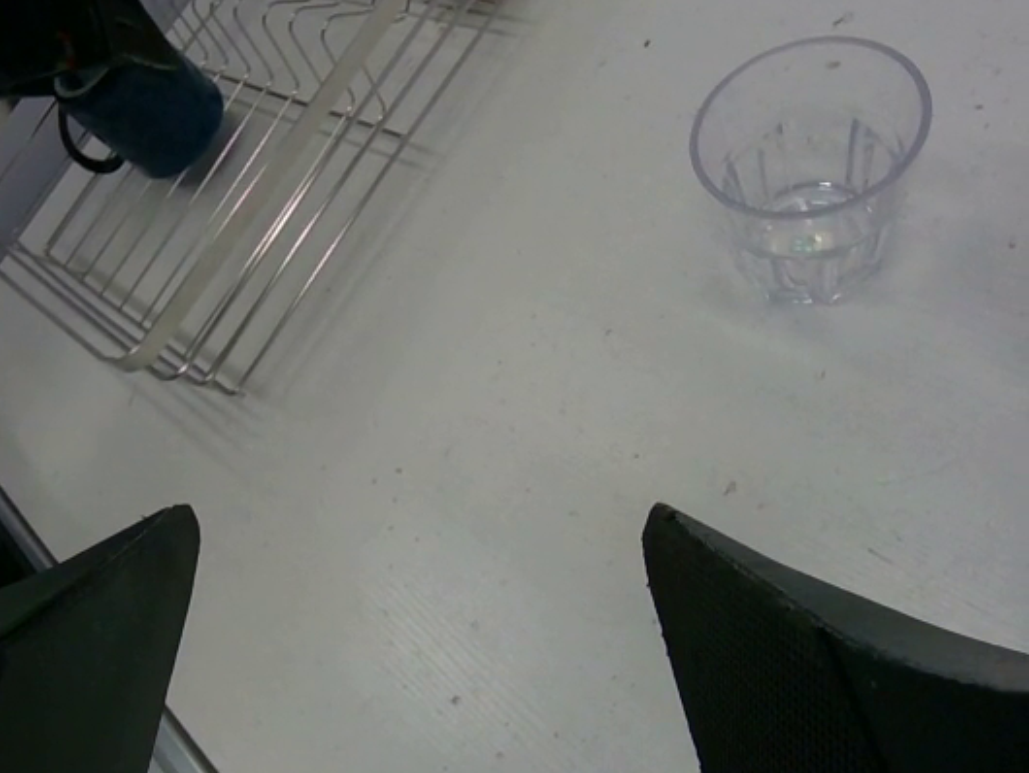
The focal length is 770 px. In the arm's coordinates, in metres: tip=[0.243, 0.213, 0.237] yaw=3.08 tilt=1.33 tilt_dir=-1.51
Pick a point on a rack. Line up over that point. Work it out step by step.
Rack: at (280, 173)
Where the gripper would land: (652, 638)
Error right in the image ≈ -0.140 m
Error up in the image ≈ 0.231 m
Image right, in the arm's axes = (cos(yaw), sin(yaw)) = (cos(3.08), sin(3.08)) = (-0.998, 0.062)
Image up, in the arm's axes = (-sin(yaw), cos(yaw)) = (-0.062, -0.998)
Move = error right × image right + error up × image up = -0.140 × (-0.998, 0.062) + 0.231 × (-0.062, -0.998) = (0.125, -0.239) m
Goal = tip + move = (0.243, 0.213) + (0.125, -0.239) = (0.368, -0.026) m
Length of the move = √(0.125² + (-0.239)²) = 0.270 m
Lined up before moving (within 0.02 m)? 0.270 ≥ 0.02, so no
